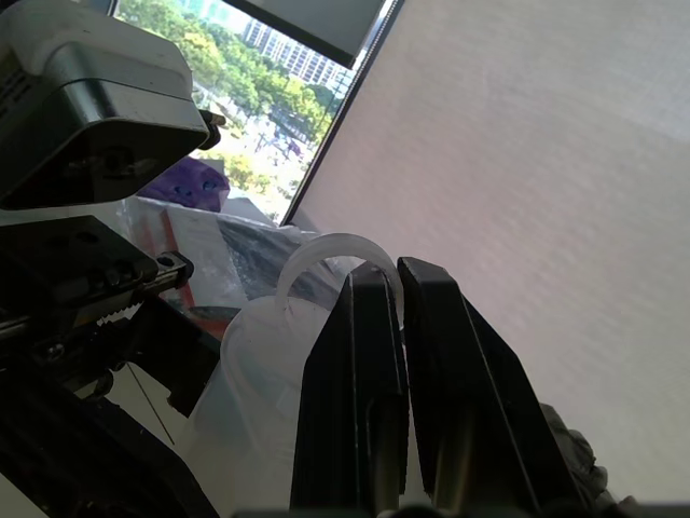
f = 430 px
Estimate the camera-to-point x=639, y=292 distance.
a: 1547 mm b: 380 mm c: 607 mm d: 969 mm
c: 607 mm
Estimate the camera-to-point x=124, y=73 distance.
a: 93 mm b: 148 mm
a: 93 mm
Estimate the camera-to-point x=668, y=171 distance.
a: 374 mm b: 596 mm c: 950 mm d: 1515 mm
b: 596 mm
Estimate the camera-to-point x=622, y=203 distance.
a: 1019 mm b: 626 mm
b: 626 mm
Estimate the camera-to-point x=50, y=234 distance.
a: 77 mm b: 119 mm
b: 119 mm
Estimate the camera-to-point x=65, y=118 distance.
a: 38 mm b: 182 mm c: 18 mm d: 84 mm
d: 84 mm
